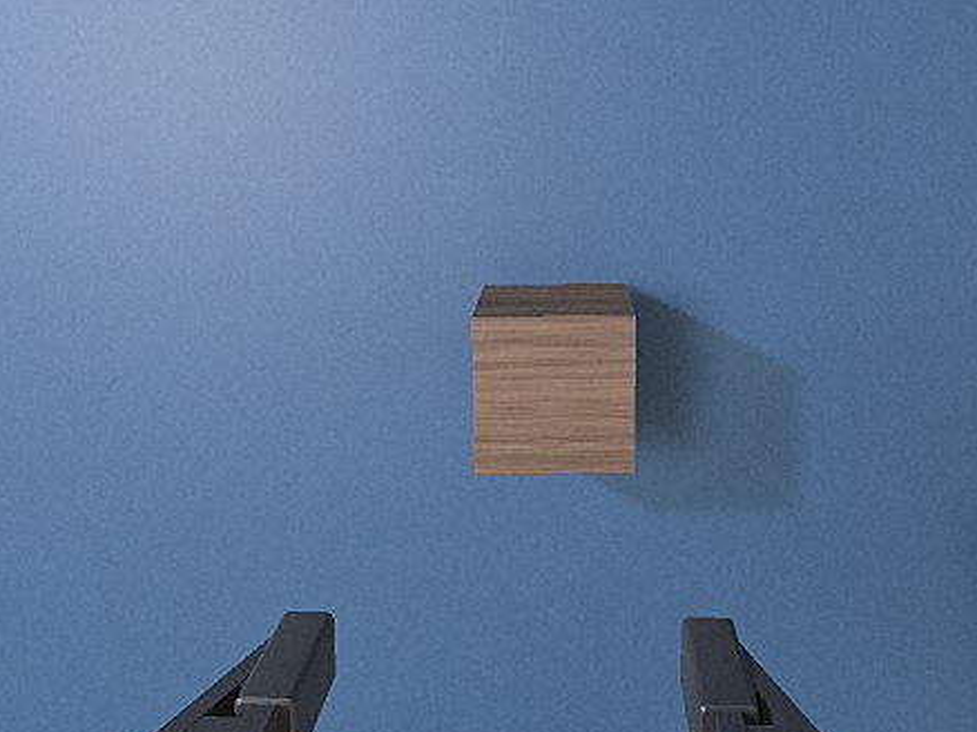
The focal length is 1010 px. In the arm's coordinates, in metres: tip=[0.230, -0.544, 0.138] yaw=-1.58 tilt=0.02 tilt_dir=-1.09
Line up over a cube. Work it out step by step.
Cube: at (554, 378)
Where the gripper would land: (535, 360)
Gap right in the picture: about 0.006 m
Gap up in the picture: about -0.006 m
Picture right, in the arm's axes = (cos(yaw), sin(yaw)) = (cos(-1.58), sin(-1.58)) = (-0.009, -1.000)
Picture up, in the arm's axes = (-sin(yaw), cos(yaw)) = (1.000, -0.009)
Move = gap right * picture right + gap up * picture up = 0.006 * (-0.009, -1.000) + (-0.006) * (1.000, -0.009) = (-0.006, -0.006) m
Target = tip + move = (0.230, -0.544) + (-0.006, -0.006) = (0.224, -0.550) m
Distance to move = sqrt((-0.006)^2 + (-0.006)^2) = 0.008 m
Lined up already (within 0.02 m)? 0.008 < 0.02, so yes
